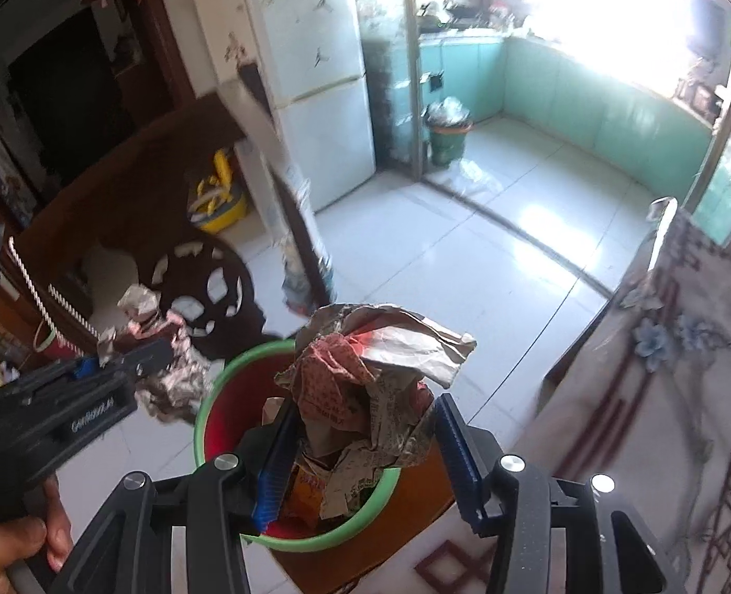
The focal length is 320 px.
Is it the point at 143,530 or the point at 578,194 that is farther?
the point at 578,194

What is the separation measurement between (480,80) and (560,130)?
29.52 inches

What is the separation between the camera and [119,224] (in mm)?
306

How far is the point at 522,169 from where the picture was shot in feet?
5.608

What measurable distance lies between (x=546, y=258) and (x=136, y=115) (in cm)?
262.3

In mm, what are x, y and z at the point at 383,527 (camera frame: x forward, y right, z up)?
(434, 30, -380)

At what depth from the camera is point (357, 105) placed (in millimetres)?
1350

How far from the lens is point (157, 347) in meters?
0.168

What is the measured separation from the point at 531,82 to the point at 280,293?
239.7cm

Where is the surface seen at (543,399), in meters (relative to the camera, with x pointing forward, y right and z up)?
(0.911, 0.592, -0.329)

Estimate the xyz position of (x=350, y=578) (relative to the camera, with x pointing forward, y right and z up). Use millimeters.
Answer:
(380, -26, -460)

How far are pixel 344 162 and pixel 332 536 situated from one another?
1579mm

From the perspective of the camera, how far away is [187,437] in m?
0.966

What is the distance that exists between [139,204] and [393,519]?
1.963 feet

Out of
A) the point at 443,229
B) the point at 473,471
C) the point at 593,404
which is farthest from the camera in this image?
the point at 443,229

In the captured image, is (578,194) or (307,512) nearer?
(307,512)

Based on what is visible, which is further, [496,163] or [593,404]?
[496,163]

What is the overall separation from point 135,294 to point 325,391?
0.157m

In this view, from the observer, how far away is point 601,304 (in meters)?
1.094

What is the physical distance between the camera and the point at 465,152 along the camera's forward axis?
185.2cm

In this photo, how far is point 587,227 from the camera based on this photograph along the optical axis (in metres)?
1.375

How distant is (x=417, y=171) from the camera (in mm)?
1645

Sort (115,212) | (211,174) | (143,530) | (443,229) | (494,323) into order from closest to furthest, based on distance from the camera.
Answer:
(143,530)
(115,212)
(494,323)
(443,229)
(211,174)
